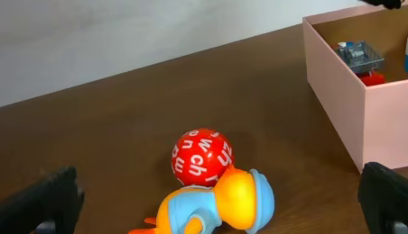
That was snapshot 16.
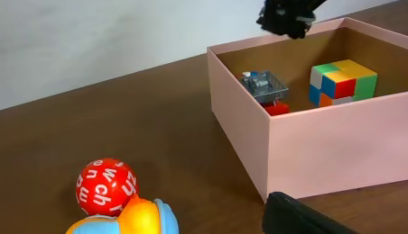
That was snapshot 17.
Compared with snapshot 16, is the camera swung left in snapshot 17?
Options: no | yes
no
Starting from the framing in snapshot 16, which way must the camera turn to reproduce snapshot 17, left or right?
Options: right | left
right
